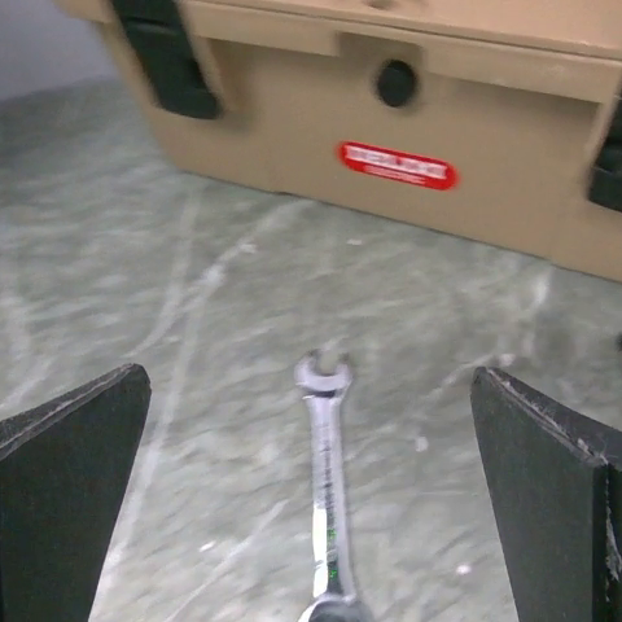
Horizontally, the tan toolbox near (419, 110) is offset from the gripper to the right.
The silver open-ended spanner near (319, 391) is at a depth of 33.9 centimeters.
From where the picture was taken, the tan toolbox near (419, 110) is about 29.8 centimeters away.
